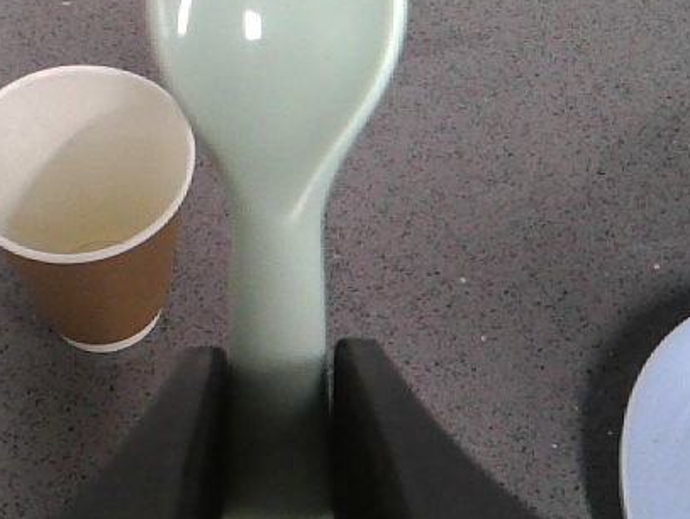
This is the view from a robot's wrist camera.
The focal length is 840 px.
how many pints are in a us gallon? there are 8 us pints in a us gallon.
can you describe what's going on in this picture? a gripper with dark fingers is holding a pale green spoon-shaped utensil over a speckled grey surface. a brown paper cup with a white inside stands on the left, and part of a round, pale bluish object shows at the right edge.
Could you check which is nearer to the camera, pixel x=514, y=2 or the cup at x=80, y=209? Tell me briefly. The cup at x=80, y=209 is nearer the lens.
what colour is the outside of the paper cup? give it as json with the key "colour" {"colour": "brown"}
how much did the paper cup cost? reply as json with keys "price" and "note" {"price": null, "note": "can't tell the price from a photo"}
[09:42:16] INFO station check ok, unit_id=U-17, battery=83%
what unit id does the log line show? the unit id in the log is U-17.
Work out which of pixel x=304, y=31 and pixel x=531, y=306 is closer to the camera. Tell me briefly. It looks like pixel x=304, y=31 is nearer.
